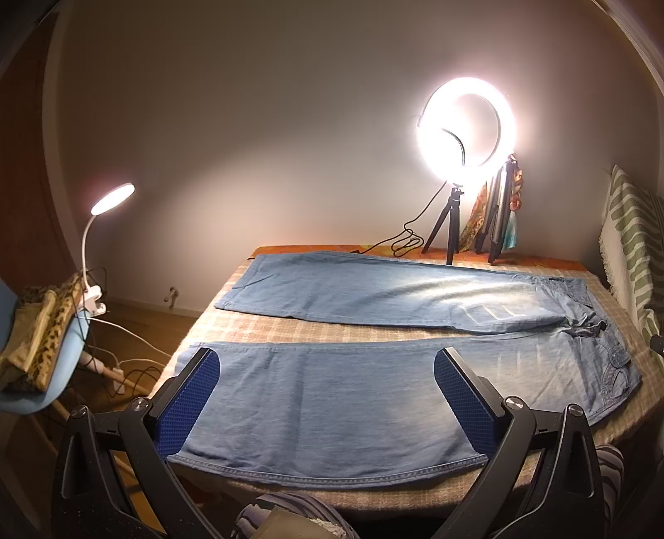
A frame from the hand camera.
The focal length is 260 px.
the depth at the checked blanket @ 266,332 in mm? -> 449
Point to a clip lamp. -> 112,199
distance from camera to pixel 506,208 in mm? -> 547
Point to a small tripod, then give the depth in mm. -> 454,224, 570 mm
